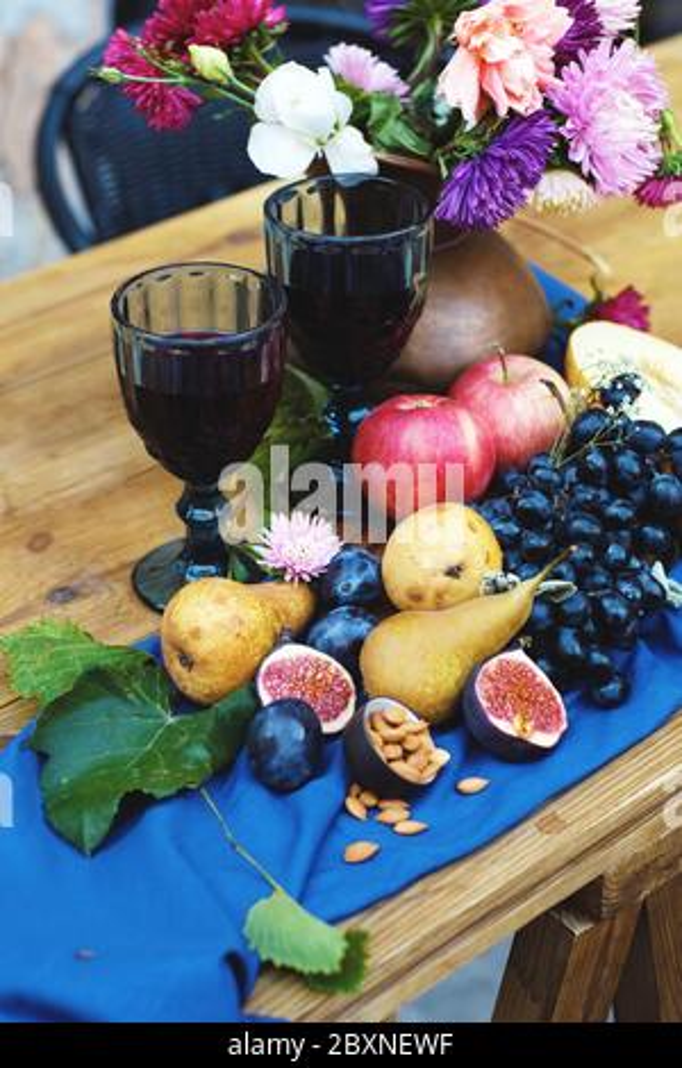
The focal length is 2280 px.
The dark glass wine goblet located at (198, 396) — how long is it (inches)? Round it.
6
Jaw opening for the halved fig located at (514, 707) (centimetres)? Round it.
4
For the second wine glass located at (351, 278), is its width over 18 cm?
no
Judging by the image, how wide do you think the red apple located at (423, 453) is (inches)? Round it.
3
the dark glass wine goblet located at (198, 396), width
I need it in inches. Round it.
3
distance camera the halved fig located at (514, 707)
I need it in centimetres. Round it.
102
